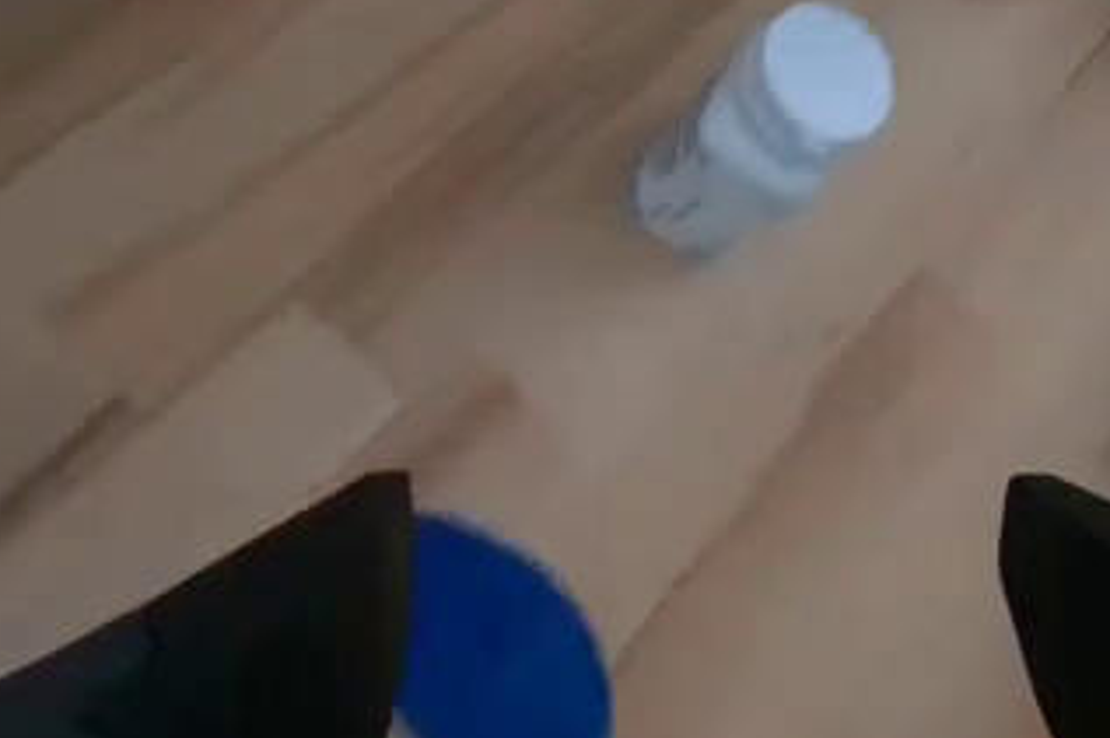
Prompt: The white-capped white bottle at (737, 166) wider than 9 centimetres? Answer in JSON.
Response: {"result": false}

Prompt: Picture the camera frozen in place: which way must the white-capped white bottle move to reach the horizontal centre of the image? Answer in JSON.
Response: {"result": "left"}

